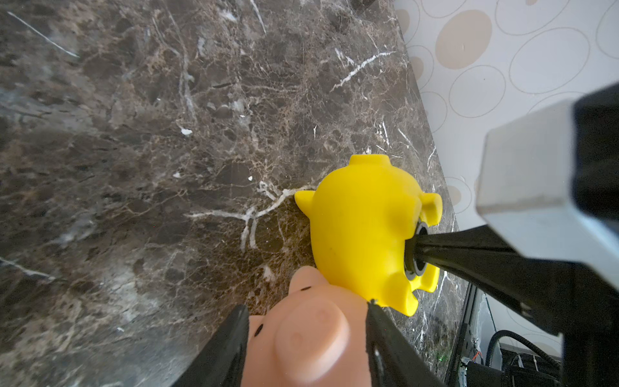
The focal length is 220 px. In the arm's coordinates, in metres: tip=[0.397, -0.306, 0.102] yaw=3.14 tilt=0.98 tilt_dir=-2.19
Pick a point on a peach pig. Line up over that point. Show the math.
Peach pig: at (311, 339)
Spot straight below the gripper: (228, 293)
Offset right in the picture ≈ 0.008 m
Offset up in the picture ≈ -0.012 m
Picture right, in the arm's axes = (cos(yaw), sin(yaw)) = (cos(3.14), sin(3.14)) = (-1.000, 0.002)
Picture up, in the arm's axes = (-sin(yaw), cos(yaw)) = (-0.002, -1.000)
Move = offset right · picture right + offset up · picture up = 0.008 · (-1.000, 0.002) + (-0.012) · (-0.002, -1.000) = (-0.008, 0.012) m
New position = tip + move = (0.397, -0.306) + (-0.008, 0.012) = (0.389, -0.294) m
Distance to move = √((-0.008)² + 0.012²) = 0.014 m
Lined up before the move (within 0.02 m)? 0.014 < 0.02, so yes
